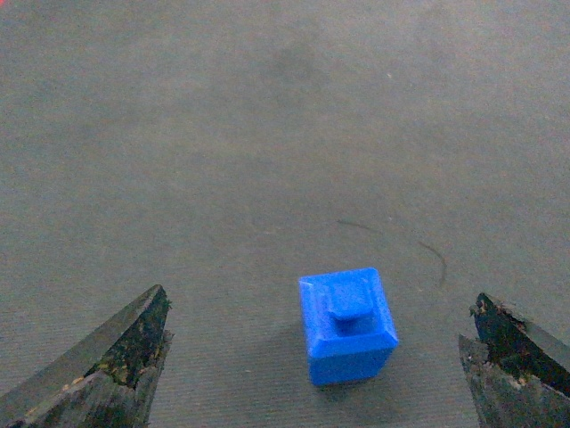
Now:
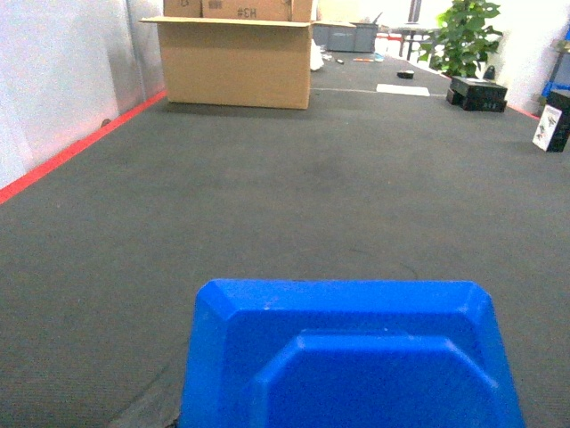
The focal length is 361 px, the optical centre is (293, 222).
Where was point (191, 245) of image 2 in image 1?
[89, 250]
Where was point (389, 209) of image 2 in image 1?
[393, 128]
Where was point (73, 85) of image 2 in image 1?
out of view
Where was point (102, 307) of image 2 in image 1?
out of view
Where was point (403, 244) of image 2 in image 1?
[420, 200]
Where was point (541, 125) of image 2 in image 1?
out of view
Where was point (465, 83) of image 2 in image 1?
out of view
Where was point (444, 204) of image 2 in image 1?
[475, 108]
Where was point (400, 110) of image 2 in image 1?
out of view
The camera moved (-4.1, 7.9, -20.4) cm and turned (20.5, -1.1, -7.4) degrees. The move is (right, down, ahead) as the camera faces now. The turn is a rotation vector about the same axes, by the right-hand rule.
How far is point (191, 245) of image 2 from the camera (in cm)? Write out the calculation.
In image 1: (89, 250)
Lens distortion: small
Without the rotation = (89, 250) rotated by (-20.5, 1.1, 7.4) degrees = (71, 359)
Disparity in x = 71 − 191 = -120 px
Pixels from centre = 71 − 293 = -222 px
Depth = (focal length × move right − pixels from centre × move ahead) / disparity = (361 × (-4.1) − (-222) × (-20.4)) / (-120) = (-1480.1 − 4528.8) / (-120) = -6008.9 / (-120) = 50.1 cm
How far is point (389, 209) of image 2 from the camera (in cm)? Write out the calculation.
In image 1: (393, 128)
Lens distortion: small
Without the rotation = (393, 128) rotated by (-20.5, 1.1, 7.4) degrees = (401, 273)
Disparity in y = 273 − 209 = 64 px
Pixels from centre = 273 − 222 = 51 px
Depth = (focal length × move down − pixels from centre × move ahead) / disparity = (361 × 7.9 − 51 × (-20.4)) / 64 = (2851.9 − (-1040.4)) / 64 = 3892.3 / 64 = 60.8 cm
